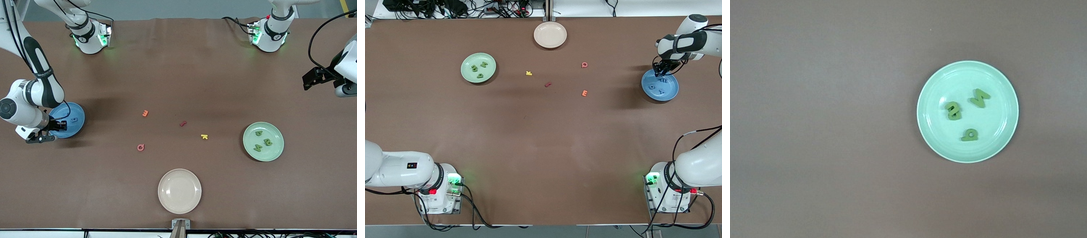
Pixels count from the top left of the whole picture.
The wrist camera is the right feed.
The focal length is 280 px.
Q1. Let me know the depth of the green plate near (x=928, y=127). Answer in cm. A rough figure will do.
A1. Maybe 57 cm.

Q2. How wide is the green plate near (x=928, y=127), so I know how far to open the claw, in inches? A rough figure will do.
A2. Close to 8 in.

